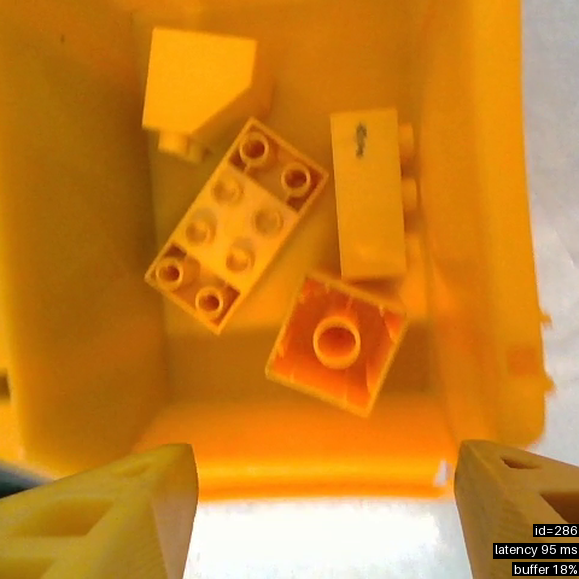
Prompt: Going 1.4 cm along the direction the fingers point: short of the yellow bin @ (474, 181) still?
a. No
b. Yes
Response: b

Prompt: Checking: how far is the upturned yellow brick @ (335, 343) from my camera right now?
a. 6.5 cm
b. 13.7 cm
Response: b

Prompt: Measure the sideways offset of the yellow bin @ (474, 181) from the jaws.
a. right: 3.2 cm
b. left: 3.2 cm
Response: a

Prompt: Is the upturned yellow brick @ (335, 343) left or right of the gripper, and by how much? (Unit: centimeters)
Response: right: 0.4 cm

